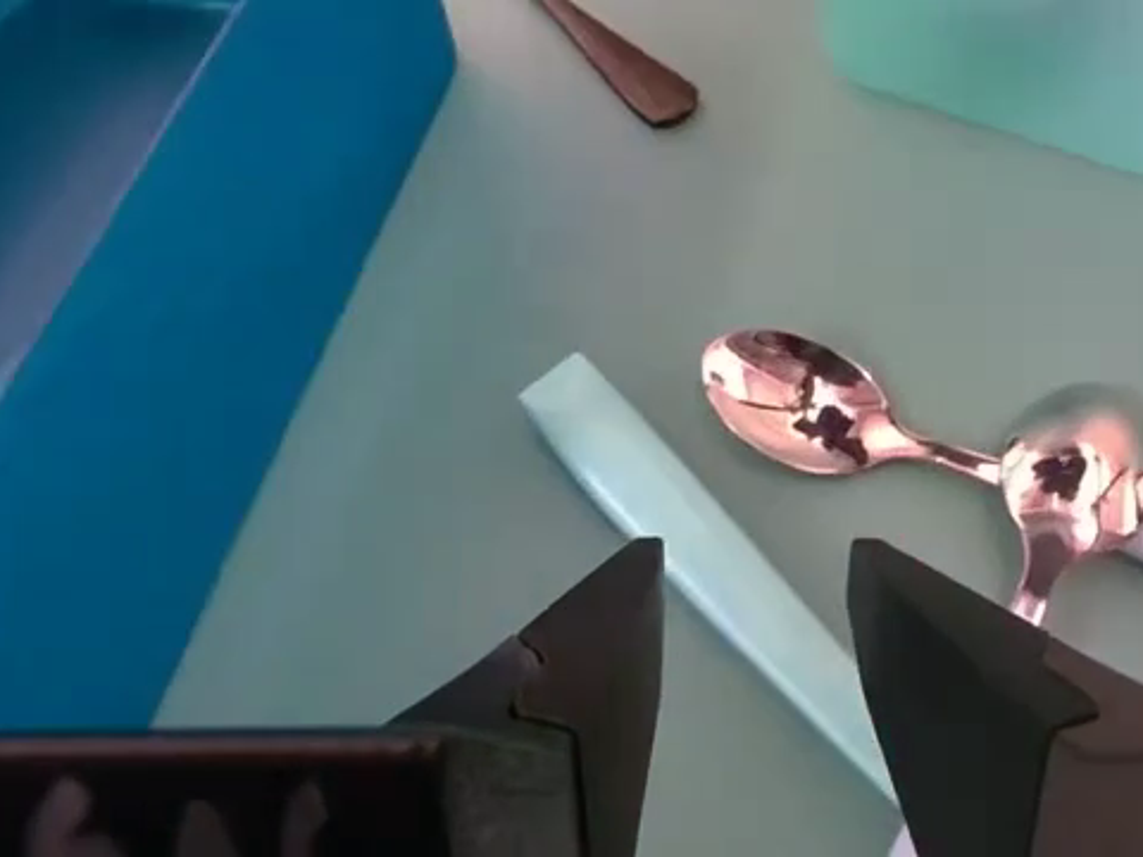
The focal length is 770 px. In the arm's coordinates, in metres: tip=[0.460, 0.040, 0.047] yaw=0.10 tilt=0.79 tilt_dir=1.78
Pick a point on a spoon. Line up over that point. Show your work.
Spoon: at (794, 396)
Spot straight below the gripper: (765, 625)
Gap right in the picture ≈ 0.008 m
Gap up in the picture ≈ 0.048 m
Picture right, in the arm's axes = (cos(yaw), sin(yaw)) = (cos(0.10), sin(0.10)) = (0.995, 0.100)
Picture up, in the arm's axes = (-sin(yaw), cos(yaw)) = (-0.100, 0.995)
Move = gap right × picture right + gap up × picture up = 0.008 × (0.995, 0.100) + 0.048 × (-0.100, 0.995) = (0.003, 0.049) m
New position = tip + move = (0.460, 0.040) + (0.003, 0.049) = (0.463, 0.089) m
Length of the move = √(0.003² + 0.049²) = 0.049 m
Already lined up (within 0.02 m)? 0.049 ≥ 0.02, so no
